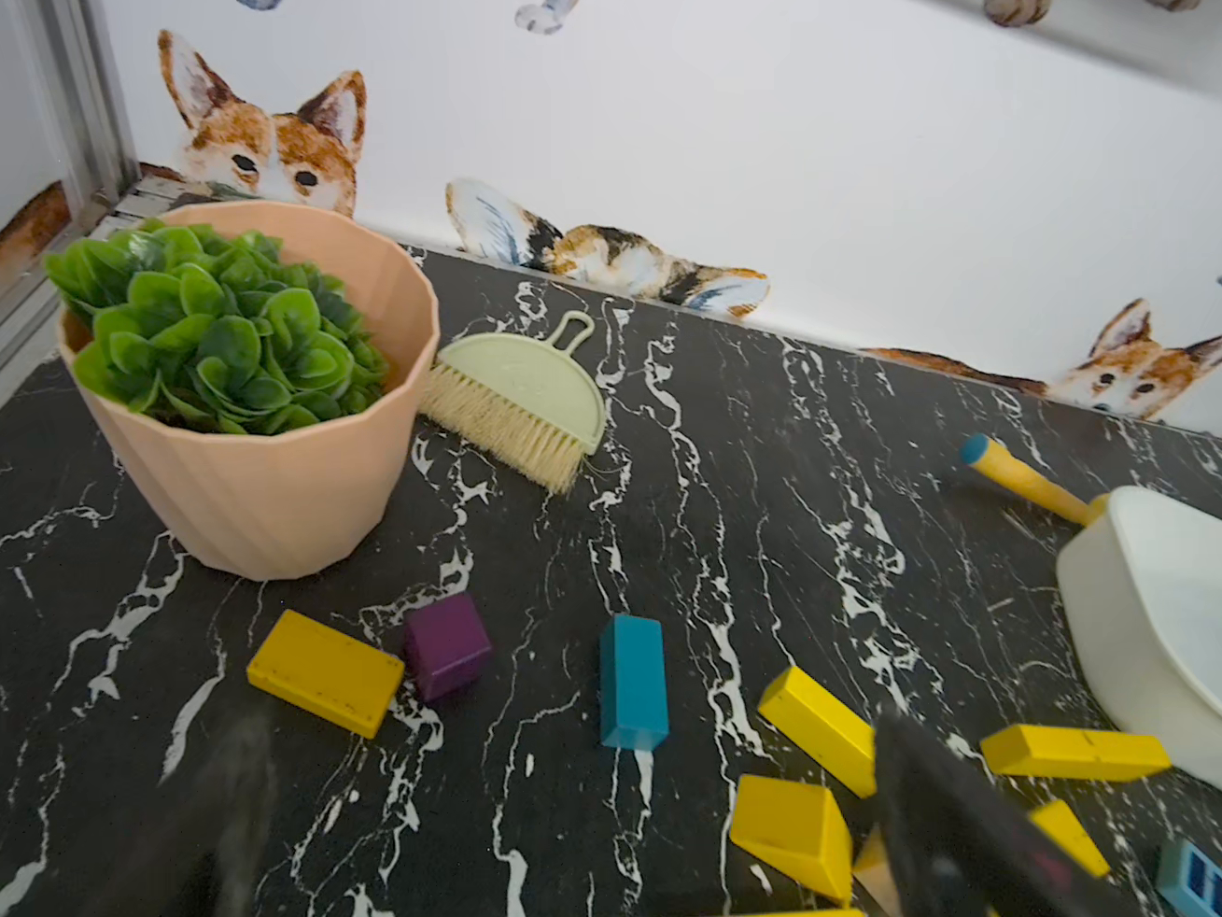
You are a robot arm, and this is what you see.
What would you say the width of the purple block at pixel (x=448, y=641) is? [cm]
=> 3.4 centimetres
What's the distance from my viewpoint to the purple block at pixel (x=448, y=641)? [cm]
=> 27.7 centimetres
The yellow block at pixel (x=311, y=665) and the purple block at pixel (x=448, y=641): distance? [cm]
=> 5.9 centimetres
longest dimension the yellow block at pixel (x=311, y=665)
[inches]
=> 2.4 inches
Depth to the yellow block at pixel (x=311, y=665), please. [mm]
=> 271 millimetres
